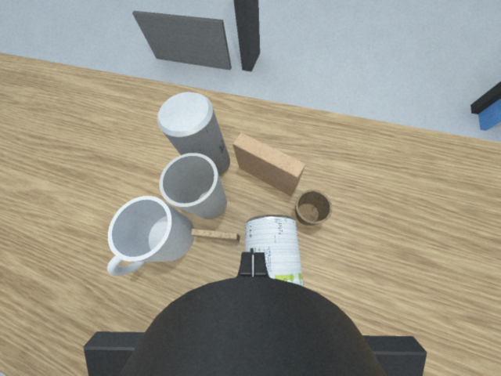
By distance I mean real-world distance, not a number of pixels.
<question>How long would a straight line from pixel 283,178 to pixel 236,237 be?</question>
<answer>10.1 cm</answer>
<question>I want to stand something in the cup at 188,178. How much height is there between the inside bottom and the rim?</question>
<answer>9.2 cm</answer>
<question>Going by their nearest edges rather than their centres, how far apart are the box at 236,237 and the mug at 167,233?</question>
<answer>0.5 cm</answer>
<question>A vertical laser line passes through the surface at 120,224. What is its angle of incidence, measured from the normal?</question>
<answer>90 deg</answer>
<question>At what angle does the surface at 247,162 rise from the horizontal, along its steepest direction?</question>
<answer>90 deg</answer>
